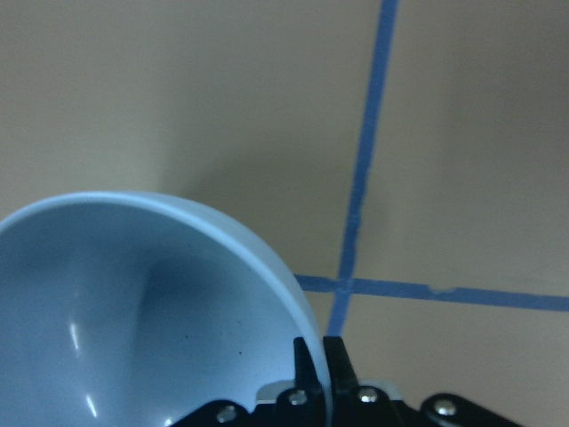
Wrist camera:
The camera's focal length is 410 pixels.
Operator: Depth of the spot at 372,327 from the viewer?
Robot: approx. 26.3 centimeters
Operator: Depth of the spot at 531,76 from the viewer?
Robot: approx. 24.6 centimeters
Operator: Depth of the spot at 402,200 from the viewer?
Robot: approx. 25.3 centimeters
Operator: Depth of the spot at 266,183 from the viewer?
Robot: approx. 25.0 centimeters
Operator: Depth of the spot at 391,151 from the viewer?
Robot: approx. 25.0 centimeters
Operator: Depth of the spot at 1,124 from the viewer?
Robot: approx. 24.2 centimeters
